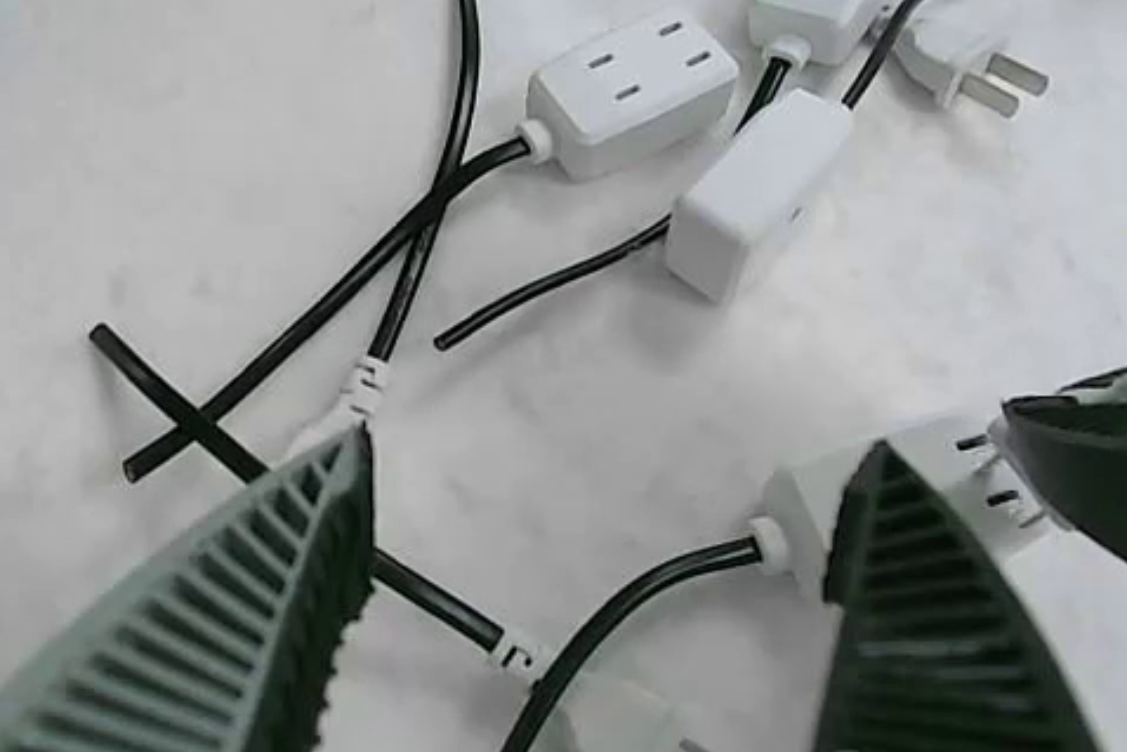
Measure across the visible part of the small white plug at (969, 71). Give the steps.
Physical span ~ 1.7 cm
Endpoints: (963, 95), (981, 29)
Span in pixels = sqrt((981 - 963)**2 + (95 - 29)**2) = 68 px
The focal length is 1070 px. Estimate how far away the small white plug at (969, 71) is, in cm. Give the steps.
Depth = focal length * physical span / span in pixels = 1070 * 1.7 / 68 = 26.8 cm
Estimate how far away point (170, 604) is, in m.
0.10
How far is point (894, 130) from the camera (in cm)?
24.7
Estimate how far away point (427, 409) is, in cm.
22.0
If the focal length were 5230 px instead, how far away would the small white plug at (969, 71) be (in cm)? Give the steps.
Depth = focal length * physical span / span in pixels = 5230 * 1.7 / 68 = 130.8 cm
